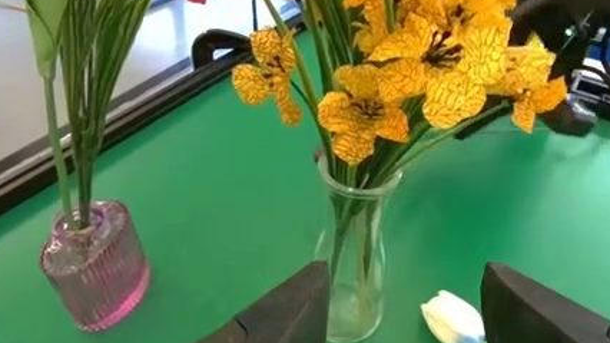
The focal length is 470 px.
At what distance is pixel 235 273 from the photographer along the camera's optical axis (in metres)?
0.387

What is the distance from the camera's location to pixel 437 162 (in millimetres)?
501

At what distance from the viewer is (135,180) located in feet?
1.554

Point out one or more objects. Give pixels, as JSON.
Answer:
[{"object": "clear glass vase", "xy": [355, 267]}, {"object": "small pink ribbed glass vase", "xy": [96, 266]}]

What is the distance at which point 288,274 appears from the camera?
1.267 ft

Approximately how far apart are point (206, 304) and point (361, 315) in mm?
125

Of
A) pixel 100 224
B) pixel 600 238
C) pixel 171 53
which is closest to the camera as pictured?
pixel 100 224

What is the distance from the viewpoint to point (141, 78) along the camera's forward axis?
2438 mm

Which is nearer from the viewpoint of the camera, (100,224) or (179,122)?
(100,224)

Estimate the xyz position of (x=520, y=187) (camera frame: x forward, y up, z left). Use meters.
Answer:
(0.471, -0.016, -0.229)

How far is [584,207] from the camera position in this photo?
44.8cm

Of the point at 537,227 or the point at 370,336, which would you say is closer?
the point at 370,336

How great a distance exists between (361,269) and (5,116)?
7.681ft

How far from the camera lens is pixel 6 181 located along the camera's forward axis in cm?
45.3

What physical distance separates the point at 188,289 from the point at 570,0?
0.379 metres

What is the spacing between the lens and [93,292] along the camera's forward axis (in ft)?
1.047

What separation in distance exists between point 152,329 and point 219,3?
3.080 m

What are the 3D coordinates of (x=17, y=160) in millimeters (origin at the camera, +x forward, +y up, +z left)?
(1961, 40, 1130)
